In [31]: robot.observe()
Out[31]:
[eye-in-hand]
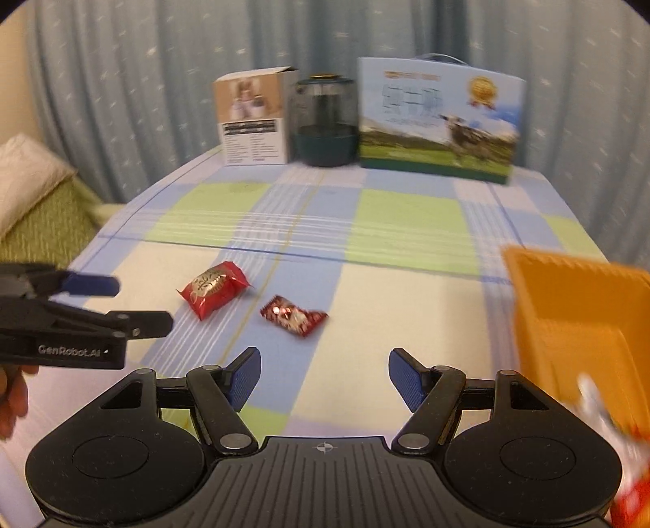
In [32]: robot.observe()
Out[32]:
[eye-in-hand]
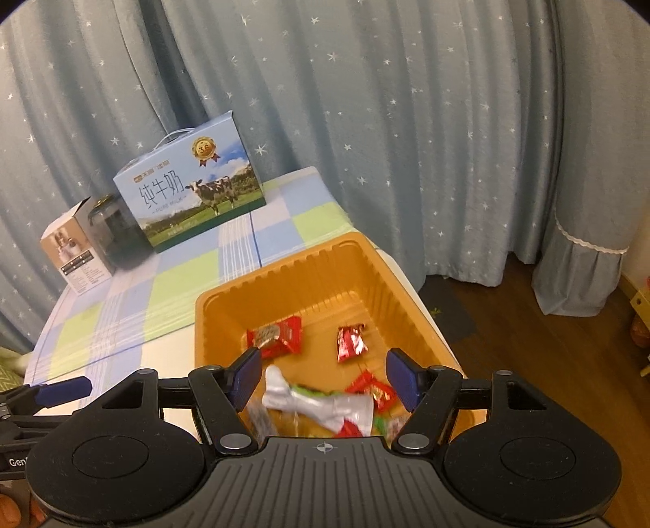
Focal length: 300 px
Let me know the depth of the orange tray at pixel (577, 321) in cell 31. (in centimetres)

The orange tray at pixel (577, 321) in cell 31 sits about 22.3 centimeters away.

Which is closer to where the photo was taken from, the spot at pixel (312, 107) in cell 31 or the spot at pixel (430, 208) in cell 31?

The closer one is the spot at pixel (430, 208) in cell 31.

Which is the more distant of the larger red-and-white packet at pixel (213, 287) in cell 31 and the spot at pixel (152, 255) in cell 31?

That's the spot at pixel (152, 255) in cell 31.

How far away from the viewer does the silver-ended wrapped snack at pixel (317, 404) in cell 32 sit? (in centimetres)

Estimated at 25.0 centimeters.

